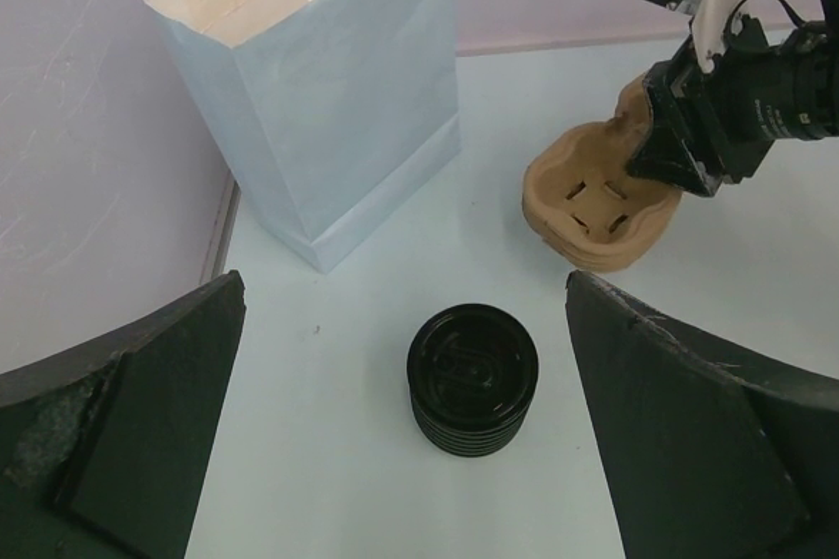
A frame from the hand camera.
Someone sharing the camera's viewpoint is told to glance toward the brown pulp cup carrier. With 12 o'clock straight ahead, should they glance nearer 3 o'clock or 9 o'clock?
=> 3 o'clock
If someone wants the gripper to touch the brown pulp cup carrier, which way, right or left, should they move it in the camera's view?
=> Right
